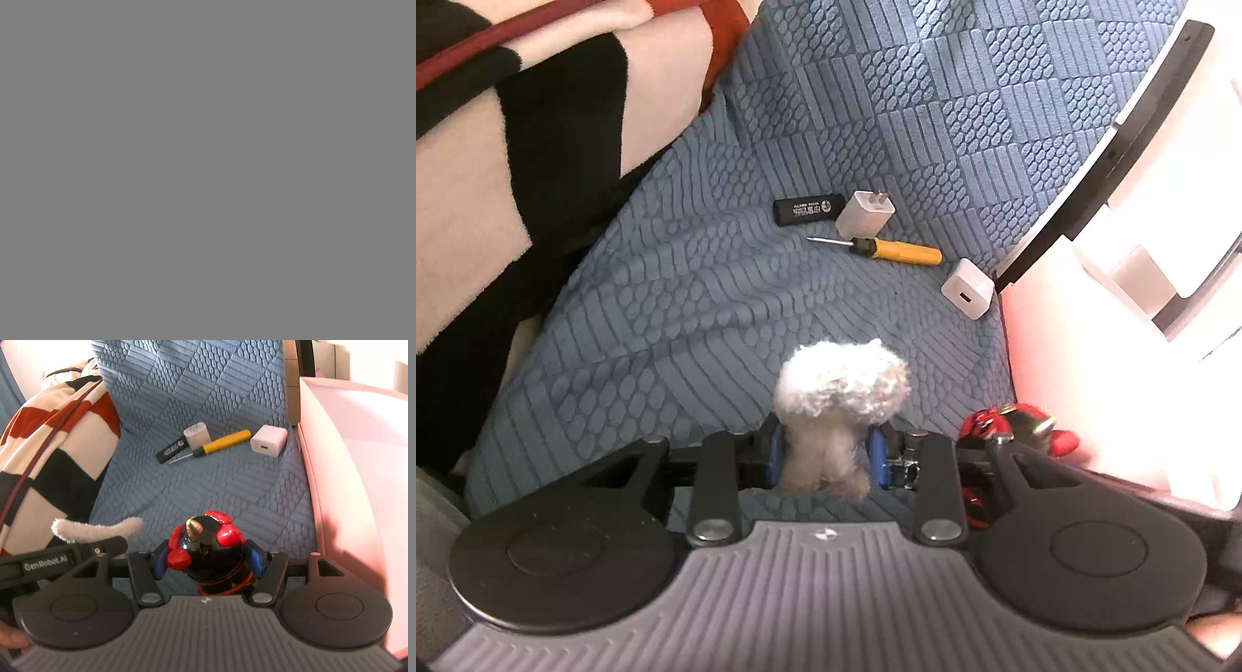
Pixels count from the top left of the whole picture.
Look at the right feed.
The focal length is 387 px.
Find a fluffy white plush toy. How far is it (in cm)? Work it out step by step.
Location: (840, 385)
Opposite edges: (778, 419), (889, 419)
Apparent size = 889 - 778 = 111 px
True size: about 3.5 cm
Distance = focal length * true size / apparent size = 387 * 3.5 / 111 = 12.2 cm
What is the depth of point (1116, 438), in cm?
22.3
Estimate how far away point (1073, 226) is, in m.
0.377
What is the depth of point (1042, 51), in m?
0.257
